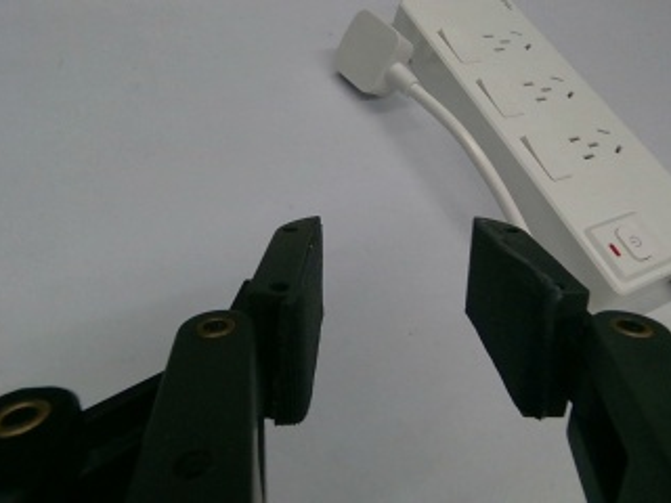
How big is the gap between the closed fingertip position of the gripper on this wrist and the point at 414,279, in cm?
9.7

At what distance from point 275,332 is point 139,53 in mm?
231

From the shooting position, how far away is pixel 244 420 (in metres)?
0.057

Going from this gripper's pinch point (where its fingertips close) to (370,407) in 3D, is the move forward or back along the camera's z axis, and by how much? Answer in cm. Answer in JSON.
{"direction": "forward", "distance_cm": 6.2}

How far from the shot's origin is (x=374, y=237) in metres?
0.214

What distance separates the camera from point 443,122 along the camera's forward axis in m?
0.226

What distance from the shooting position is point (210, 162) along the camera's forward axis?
22.2 centimetres

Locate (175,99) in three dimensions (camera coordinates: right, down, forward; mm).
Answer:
(-82, -78, 240)

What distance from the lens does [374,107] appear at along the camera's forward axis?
0.261 metres

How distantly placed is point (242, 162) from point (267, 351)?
16.0cm

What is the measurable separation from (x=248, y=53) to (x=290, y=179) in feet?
0.311

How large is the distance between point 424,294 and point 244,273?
7.9 cm

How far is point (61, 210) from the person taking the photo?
19.6cm

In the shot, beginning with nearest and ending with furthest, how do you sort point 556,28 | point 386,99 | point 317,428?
point 317,428 → point 386,99 → point 556,28

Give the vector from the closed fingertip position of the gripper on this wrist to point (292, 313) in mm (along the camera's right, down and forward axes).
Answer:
(-24, 8, -33)

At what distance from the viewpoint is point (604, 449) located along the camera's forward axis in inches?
2.52

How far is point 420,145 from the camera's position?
0.251 meters

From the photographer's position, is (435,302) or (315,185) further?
(315,185)

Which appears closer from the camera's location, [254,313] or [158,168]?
[254,313]

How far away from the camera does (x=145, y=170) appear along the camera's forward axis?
0.213m

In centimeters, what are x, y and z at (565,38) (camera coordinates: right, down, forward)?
(17.1, -15.9, 32.6)

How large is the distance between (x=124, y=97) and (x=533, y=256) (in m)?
0.221

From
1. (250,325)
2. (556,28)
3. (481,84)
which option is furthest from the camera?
(556,28)

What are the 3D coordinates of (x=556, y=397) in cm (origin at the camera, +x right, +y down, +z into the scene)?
(4.0, 2.6, 8.0)

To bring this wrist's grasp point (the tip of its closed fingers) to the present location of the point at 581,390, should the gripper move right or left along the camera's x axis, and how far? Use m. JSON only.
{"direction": "right", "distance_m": 0.024}

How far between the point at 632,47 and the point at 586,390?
0.379 meters

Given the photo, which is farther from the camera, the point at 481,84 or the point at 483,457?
the point at 481,84
